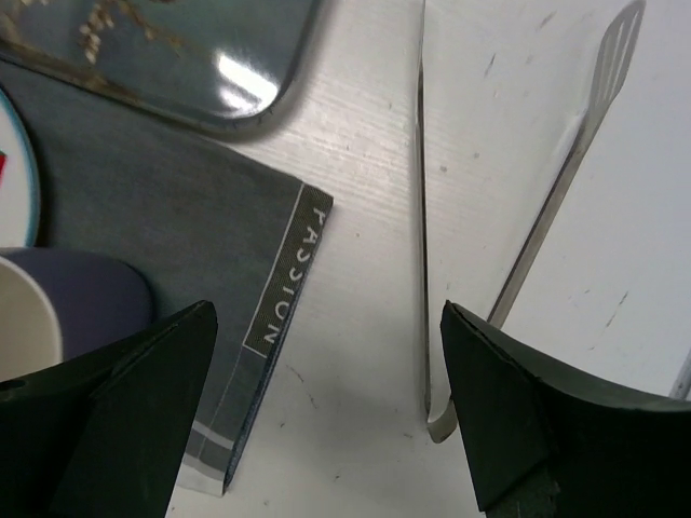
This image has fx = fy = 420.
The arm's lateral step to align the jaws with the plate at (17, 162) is 19.7 centimeters left.
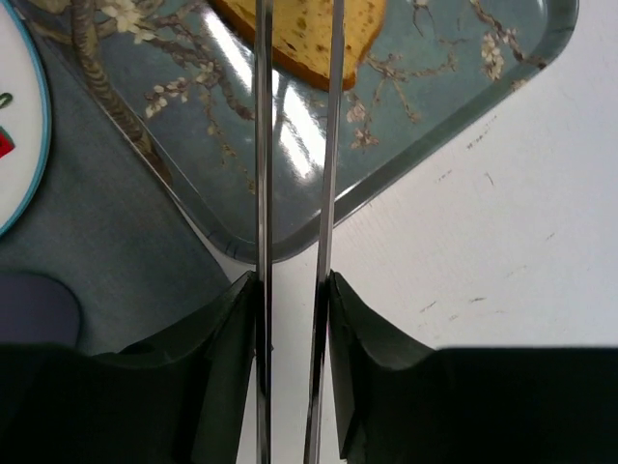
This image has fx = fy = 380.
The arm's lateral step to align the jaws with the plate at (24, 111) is 16.4 centimeters left.
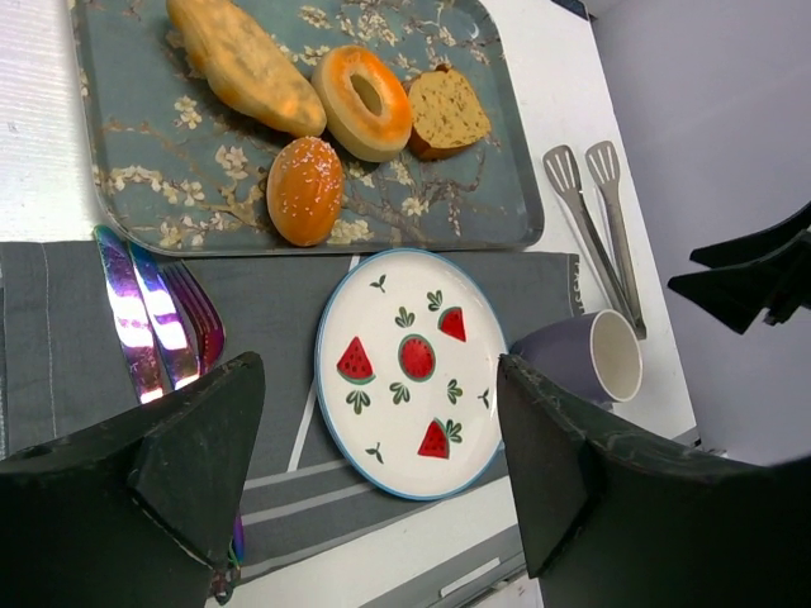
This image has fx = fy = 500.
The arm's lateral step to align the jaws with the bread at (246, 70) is 9.9 centimeters left.
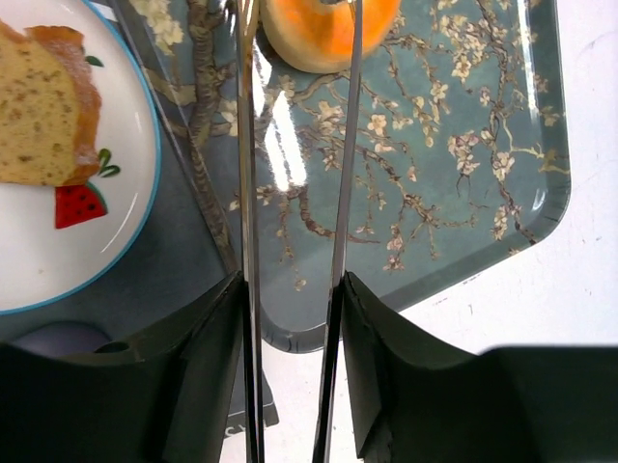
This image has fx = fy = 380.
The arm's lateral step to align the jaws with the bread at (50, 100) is 13.1 centimeters left.
